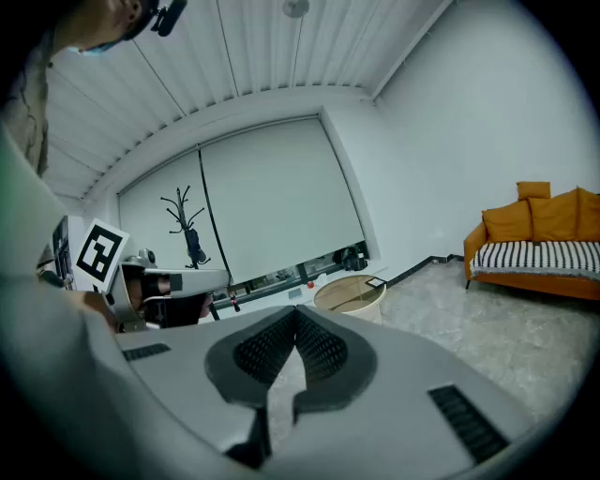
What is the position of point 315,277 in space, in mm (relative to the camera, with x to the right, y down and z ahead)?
(204, 503, 1808)

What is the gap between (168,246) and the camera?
1.425 meters

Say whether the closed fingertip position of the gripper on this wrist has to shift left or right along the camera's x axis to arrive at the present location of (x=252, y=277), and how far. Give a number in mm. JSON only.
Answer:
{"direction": "left", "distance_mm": 544}

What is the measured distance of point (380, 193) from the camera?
159.6cm

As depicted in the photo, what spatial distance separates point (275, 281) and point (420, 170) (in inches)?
104.14

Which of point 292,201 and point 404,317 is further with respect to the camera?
point 292,201

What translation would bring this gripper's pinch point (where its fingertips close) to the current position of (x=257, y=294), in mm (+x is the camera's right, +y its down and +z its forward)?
(-535, 667, 1595)

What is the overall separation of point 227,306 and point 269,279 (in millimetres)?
695

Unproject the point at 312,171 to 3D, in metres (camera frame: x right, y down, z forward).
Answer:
(0.163, -0.859, 1.699)

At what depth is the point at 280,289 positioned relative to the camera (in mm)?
1739

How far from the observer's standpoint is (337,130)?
1545 mm

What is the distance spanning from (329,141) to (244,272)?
6.793ft

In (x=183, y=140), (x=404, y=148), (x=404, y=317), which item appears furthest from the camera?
(x=404, y=148)

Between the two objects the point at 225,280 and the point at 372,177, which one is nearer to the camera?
the point at 225,280

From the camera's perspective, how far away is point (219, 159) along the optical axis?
60.70 inches

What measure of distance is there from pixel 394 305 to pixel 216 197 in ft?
7.786

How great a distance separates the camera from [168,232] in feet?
4.686

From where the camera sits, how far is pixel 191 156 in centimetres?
148.5

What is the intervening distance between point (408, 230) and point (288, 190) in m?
1.675

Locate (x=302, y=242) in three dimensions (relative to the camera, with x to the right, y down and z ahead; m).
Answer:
(0.030, 0.045, 1.664)

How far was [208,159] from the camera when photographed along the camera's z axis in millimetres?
1521

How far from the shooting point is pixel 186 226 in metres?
1.010

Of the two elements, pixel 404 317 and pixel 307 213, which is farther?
pixel 307 213

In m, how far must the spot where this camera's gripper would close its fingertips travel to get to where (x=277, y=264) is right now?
1.557

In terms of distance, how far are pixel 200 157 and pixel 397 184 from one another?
2686 millimetres

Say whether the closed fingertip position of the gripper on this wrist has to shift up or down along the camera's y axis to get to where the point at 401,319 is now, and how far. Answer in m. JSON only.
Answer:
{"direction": "down", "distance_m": 0.693}

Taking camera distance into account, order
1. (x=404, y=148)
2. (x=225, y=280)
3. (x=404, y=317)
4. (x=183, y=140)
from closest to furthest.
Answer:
(x=225, y=280) < (x=404, y=317) < (x=183, y=140) < (x=404, y=148)
